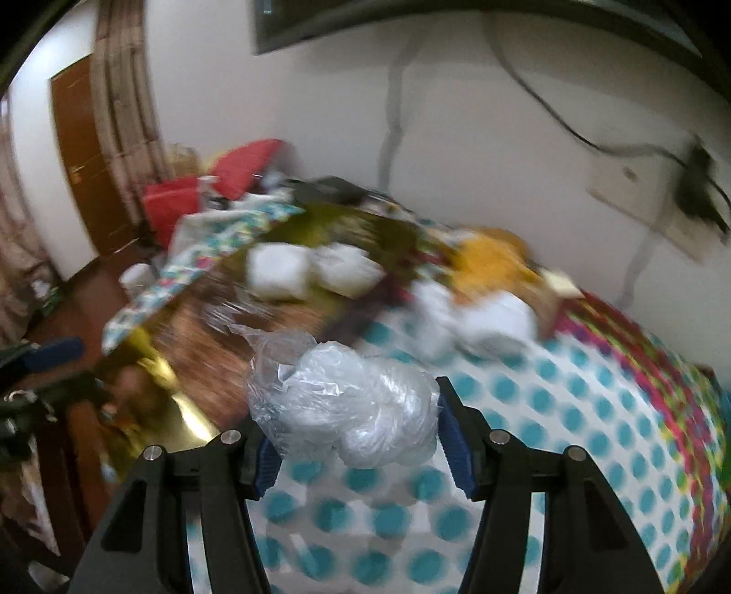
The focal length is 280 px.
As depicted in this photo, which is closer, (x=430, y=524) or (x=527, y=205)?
(x=430, y=524)

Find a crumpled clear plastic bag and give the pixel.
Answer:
(352, 407)

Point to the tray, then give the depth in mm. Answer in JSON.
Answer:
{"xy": [183, 411], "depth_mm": 190}

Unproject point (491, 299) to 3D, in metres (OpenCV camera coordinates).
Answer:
(0.106, -0.009, 0.219)

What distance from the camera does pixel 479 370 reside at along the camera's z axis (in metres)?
0.217

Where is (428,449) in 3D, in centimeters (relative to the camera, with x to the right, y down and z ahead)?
(2.3, 5.0, 9.1)

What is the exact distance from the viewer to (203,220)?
0.417 meters

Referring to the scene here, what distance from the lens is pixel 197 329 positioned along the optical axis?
194 mm

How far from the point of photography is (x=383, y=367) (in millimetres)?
93

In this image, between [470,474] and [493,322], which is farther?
[493,322]

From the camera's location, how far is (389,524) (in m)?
0.137

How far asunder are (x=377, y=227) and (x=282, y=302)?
0.140 meters

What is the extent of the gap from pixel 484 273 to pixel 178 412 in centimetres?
30.0

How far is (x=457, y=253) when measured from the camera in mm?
294

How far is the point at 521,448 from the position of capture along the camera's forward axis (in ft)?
0.218

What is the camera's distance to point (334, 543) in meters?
0.129

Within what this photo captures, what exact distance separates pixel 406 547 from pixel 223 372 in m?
0.176

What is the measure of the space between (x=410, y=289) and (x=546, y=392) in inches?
6.72

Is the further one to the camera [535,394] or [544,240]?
[544,240]
